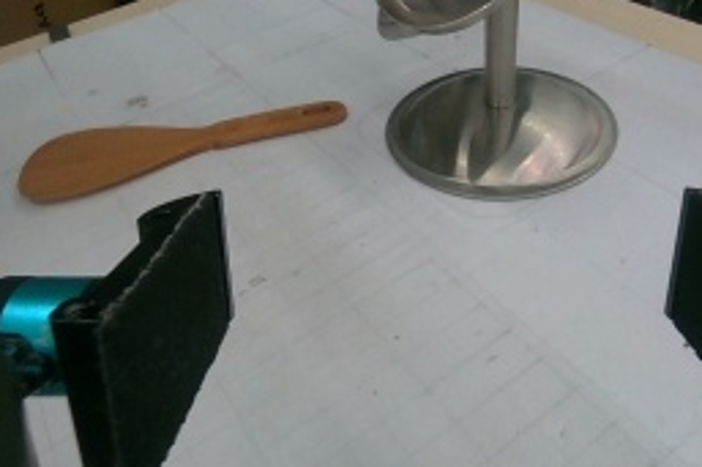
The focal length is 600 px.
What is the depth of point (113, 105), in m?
0.47
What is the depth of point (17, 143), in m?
0.44
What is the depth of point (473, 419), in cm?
24.0
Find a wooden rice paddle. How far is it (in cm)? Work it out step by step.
Pixel: (96, 157)
Edge pixels: (20, 178), (327, 101)
Apparent size = √((327 - 20)² + (178 - 101)²) = 317 px
True size ≈ 21.0 cm
Depth = focal length · true size / apparent size = 600 · 21.0 / 317 = 39.7 cm
